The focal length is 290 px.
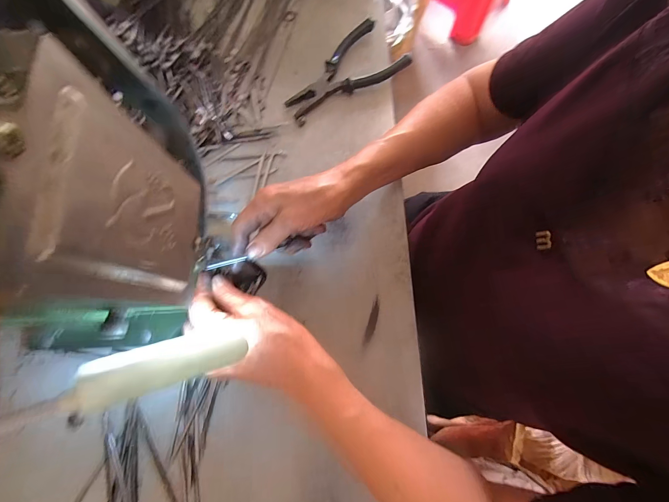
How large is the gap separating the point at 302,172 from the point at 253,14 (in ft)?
0.88

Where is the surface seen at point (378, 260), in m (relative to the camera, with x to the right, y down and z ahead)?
(0.053, 0.012, 0.355)

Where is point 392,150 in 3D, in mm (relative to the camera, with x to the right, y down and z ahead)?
(60, -104, 303)

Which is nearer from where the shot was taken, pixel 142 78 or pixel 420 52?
pixel 142 78

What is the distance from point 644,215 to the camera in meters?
0.16

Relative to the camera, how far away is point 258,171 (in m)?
0.38

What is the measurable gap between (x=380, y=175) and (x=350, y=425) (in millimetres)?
234

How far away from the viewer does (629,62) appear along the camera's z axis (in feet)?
0.54

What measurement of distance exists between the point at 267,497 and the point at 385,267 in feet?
0.89

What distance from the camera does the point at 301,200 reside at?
0.873 ft

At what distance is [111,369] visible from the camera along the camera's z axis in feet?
0.48

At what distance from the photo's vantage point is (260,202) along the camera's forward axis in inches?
10.92

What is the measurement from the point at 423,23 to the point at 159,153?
1.58m

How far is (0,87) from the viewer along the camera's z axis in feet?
0.31

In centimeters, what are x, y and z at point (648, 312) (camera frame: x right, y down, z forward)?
(15.4, 3.0, 14.2)

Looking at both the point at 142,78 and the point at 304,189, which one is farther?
the point at 304,189

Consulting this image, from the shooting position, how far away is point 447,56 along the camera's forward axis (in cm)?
143.7

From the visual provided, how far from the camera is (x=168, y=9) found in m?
0.44

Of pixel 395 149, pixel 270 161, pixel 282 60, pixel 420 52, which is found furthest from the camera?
pixel 420 52

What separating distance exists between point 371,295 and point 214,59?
1.270ft

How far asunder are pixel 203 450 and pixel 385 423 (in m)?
0.21

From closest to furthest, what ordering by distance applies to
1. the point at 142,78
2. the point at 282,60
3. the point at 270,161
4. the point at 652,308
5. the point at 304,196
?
the point at 652,308 < the point at 142,78 < the point at 304,196 < the point at 270,161 < the point at 282,60

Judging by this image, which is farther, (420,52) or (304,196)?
(420,52)
